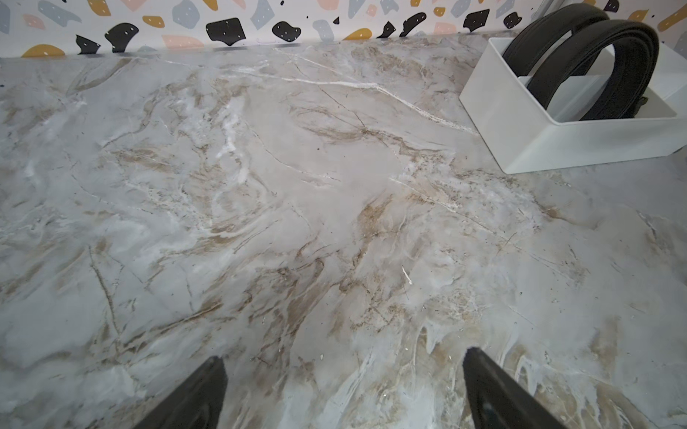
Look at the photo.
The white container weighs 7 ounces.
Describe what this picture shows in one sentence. A marble-patterned surface with a white container holding a dark coiled strap at the upper right, a terrazzo-patterned backdrop behind, and two dark gripper tips at the bottom edge.
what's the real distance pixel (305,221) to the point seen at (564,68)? approximately 31.1 cm
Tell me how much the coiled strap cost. I can't tell its price from the photo.
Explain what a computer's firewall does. It monitors network traffic and blocks connections that its rules don't allow.
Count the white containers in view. There is one white container.
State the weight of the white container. 7 ounces
